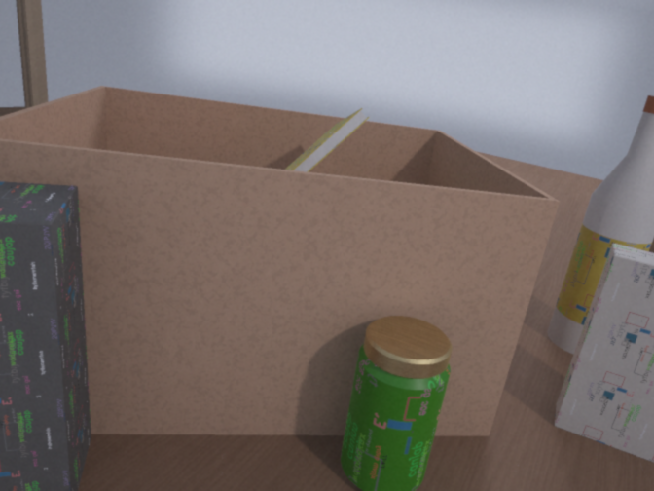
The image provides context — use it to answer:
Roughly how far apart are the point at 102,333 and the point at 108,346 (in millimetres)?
11

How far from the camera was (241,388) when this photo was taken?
15.82 inches

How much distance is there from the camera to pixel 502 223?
14.51 inches

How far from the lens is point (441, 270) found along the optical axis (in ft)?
1.24

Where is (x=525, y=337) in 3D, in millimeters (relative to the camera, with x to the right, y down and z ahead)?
(247, 114, 620)

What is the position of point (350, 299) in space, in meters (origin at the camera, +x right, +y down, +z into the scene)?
(0.018, 0.040, 0.381)

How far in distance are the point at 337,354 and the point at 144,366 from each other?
0.467 feet

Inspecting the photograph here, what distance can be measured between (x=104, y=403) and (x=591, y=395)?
0.41 m

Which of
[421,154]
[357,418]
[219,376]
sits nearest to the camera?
[357,418]

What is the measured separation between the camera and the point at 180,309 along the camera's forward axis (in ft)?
1.22

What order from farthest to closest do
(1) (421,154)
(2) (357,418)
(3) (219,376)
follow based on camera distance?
(1) (421,154), (3) (219,376), (2) (357,418)

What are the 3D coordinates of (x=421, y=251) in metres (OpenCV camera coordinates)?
(0.070, 0.005, 0.371)

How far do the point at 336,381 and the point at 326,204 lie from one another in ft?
0.49

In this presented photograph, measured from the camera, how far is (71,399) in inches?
12.90

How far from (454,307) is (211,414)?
20.8 centimetres

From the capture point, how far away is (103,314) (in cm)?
36.7

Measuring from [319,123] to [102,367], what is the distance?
0.37m

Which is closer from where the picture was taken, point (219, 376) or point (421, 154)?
point (219, 376)

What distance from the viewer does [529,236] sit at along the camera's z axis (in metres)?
0.38

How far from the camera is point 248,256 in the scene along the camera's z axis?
360mm

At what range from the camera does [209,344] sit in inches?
15.12

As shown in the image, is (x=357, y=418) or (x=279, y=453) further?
(x=279, y=453)
